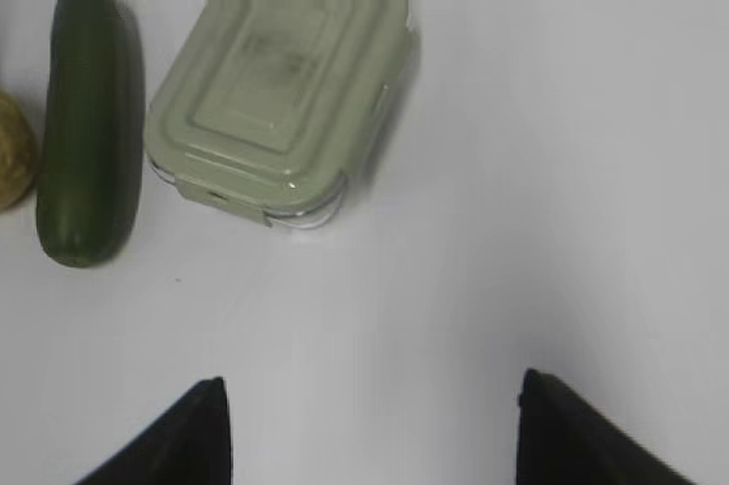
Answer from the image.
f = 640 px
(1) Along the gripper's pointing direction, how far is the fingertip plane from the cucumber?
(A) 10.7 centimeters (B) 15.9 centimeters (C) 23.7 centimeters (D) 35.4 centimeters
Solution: (C) 23.7 centimeters
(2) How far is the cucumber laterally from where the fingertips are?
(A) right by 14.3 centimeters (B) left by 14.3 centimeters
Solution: (B) left by 14.3 centimeters
